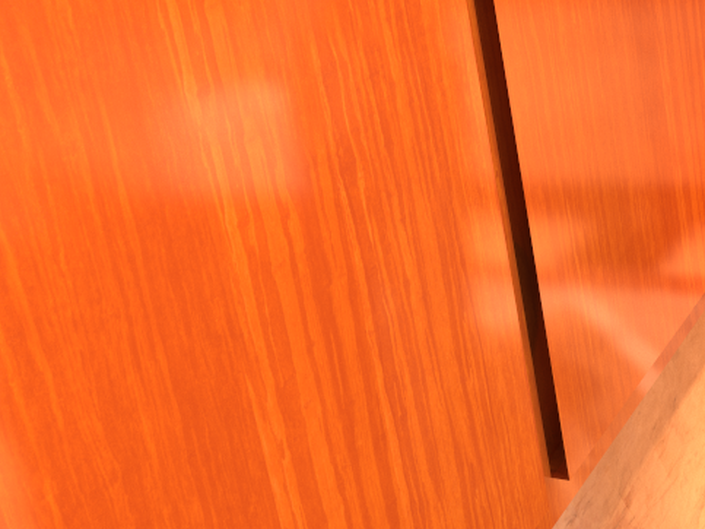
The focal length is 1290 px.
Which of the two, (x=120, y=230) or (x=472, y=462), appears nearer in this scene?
(x=120, y=230)

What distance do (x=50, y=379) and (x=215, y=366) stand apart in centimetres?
14

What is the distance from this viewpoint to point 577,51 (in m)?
1.28

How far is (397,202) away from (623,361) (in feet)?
1.66

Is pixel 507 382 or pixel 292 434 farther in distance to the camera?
pixel 507 382

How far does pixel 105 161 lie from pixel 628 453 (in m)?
0.96

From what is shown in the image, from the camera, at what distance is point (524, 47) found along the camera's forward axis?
1.18 metres

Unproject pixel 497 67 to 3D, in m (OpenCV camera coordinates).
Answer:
(0.14, -0.19, 1.22)

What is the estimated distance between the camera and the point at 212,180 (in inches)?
32.6

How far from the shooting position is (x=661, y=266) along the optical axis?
1506 millimetres

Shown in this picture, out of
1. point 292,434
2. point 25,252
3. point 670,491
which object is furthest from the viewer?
point 670,491

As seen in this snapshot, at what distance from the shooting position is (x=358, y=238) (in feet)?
3.19

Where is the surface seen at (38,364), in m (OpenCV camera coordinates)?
(-0.17, 0.05, 0.72)

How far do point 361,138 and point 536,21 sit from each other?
1.04ft

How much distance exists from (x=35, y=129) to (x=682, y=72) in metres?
1.02

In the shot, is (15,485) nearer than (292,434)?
Yes

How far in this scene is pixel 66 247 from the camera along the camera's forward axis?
2.39 ft

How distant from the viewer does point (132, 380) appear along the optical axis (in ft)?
2.56

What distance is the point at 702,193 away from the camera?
5.30 feet

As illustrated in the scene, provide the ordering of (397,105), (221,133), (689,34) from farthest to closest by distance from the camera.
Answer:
(689,34)
(397,105)
(221,133)

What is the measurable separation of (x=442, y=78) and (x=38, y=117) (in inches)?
17.3

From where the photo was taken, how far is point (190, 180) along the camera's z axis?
810 millimetres

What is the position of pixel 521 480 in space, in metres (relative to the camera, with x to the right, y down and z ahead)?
(0.16, 0.20, 1.22)
